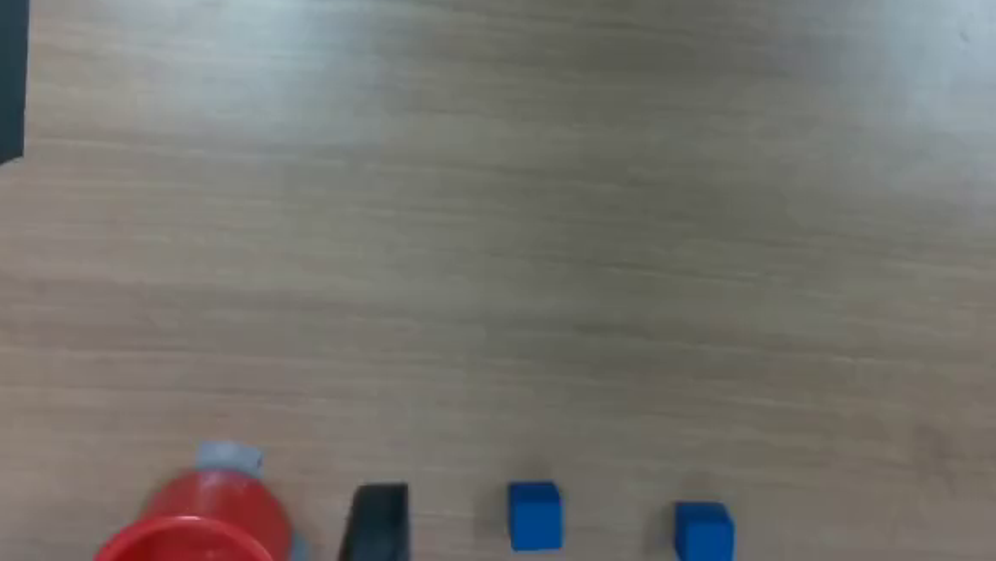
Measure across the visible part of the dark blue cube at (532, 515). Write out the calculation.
Real span ≈ 2.6 cm
Endpoints: (510, 517), (562, 514)
Span in pixels = √((562 - 510)² + (517 - 514)²) = 52 px
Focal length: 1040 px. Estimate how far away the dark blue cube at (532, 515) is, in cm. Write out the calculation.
Depth = focal length · real span / span in pixels = 1040 · 2.6 / 52 = 52.0 cm
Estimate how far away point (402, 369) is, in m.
0.549
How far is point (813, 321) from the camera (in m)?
0.565
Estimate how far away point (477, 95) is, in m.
0.537
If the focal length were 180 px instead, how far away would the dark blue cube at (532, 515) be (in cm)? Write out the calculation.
Depth = focal length · real span / span in pixels = 180 · 2.6 / 52 = 9.0 cm
